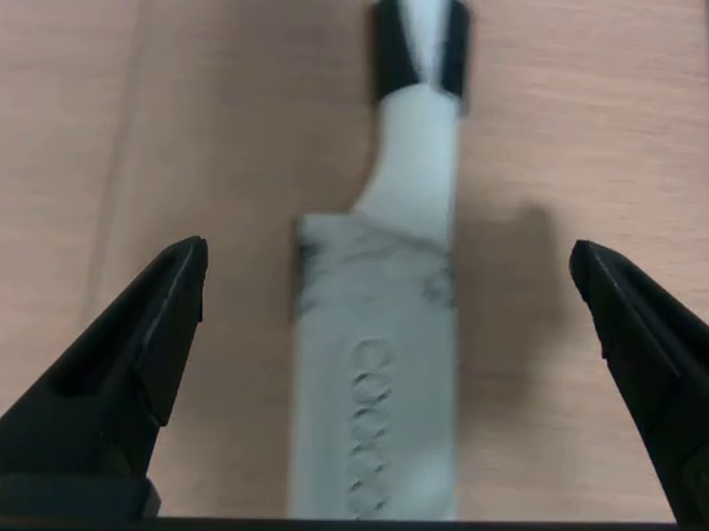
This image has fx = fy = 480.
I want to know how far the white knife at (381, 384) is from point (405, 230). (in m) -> approx. 0.046 m
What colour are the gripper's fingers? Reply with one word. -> Black
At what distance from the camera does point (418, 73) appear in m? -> approx. 0.154 m
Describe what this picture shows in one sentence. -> A knife with a broad, pale blade and a black and white handle lies on a light wooden surface between two black gripper fingers.
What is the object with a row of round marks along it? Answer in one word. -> Knife
